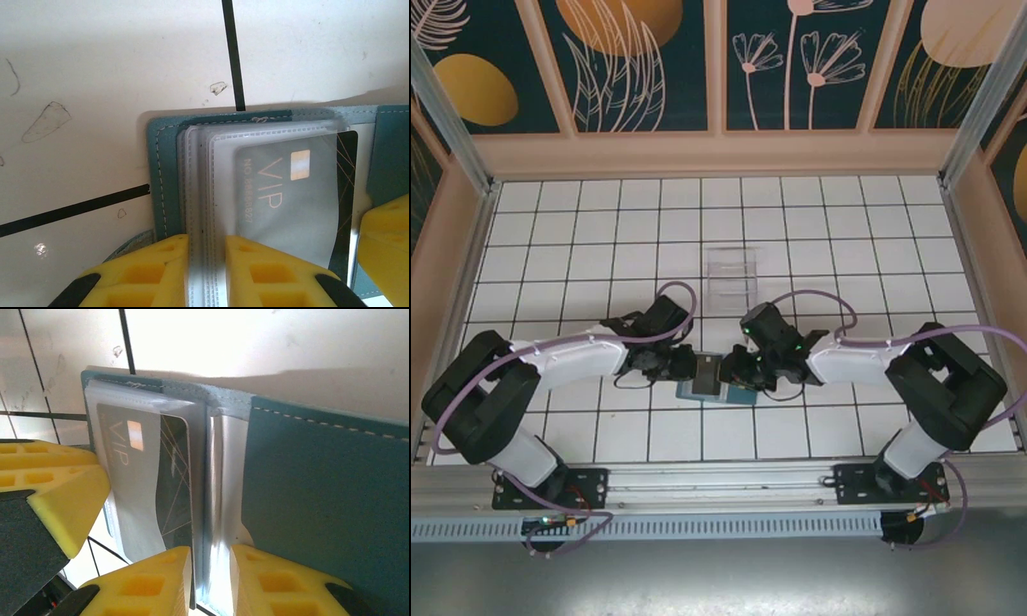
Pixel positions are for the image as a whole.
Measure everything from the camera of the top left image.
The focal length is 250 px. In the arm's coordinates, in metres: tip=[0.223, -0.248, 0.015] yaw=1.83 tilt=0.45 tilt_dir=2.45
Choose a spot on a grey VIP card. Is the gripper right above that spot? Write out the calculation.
Grey VIP card: pixel (287, 192)
Where the gripper would land: (207, 247)
Gap right in the picture ≈ 0.032 m
Gap up in the picture ≈ 0.019 m
Picture right, in the arm's axes = (cos(yaw), sin(yaw)) = (cos(1.83), sin(1.83)) = (-0.256, 0.967)
Picture up, in the arm's axes = (-sin(yaw), cos(yaw)) = (-0.967, -0.256)
Move = gap right × picture right + gap up × picture up = 0.032 × (-0.256, 0.967) + 0.019 × (-0.967, -0.256) = (-0.027, 0.026) m
New position = tip + move = (0.223, -0.248) + (-0.027, 0.026) = (0.196, -0.222) m
Distance to move = √((-0.027)² + 0.026²) = 0.037 m
Lined up (within 0.02 m)? 0.037 ≥ 0.02, so no
